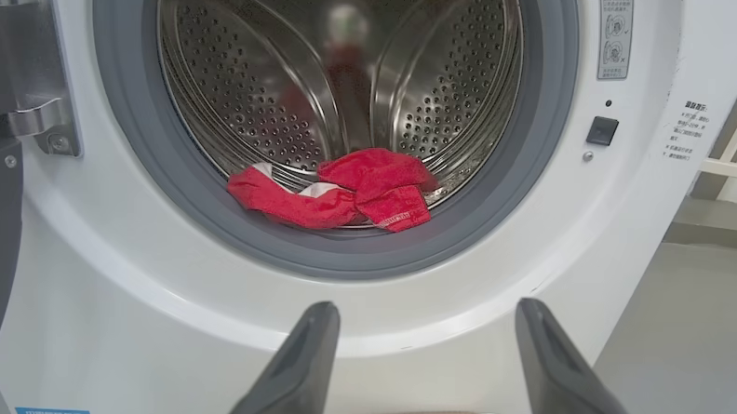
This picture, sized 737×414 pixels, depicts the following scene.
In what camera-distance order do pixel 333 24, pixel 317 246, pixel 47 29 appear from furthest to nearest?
pixel 333 24, pixel 317 246, pixel 47 29

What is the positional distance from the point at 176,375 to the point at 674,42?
50.5cm

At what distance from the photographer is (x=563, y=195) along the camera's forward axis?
15.47 inches

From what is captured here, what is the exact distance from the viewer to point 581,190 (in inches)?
15.36

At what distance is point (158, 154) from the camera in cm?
36.5

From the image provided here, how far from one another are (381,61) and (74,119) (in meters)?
0.437

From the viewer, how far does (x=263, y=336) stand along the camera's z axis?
43.2 centimetres

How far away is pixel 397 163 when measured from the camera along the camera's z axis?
460mm

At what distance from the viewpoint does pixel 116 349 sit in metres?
0.416

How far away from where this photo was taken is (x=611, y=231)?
1.275 ft

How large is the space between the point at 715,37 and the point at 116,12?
0.412 meters

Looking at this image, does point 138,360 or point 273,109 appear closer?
point 138,360

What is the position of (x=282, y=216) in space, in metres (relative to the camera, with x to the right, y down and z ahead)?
(-0.077, 0.010, 0.430)

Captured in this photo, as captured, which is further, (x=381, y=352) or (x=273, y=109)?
(x=273, y=109)

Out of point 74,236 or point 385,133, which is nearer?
point 74,236

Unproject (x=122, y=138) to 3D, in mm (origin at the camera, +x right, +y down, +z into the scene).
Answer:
(-176, -48, 360)

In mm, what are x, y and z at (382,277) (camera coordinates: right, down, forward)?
(14, 67, 423)

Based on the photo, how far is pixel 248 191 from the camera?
1.394 ft

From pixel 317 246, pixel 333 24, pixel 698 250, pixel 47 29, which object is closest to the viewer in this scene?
pixel 47 29

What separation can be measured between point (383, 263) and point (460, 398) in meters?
0.193

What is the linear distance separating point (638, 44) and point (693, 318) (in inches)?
36.44

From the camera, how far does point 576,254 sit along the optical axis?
399mm

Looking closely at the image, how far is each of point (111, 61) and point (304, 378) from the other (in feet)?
1.063
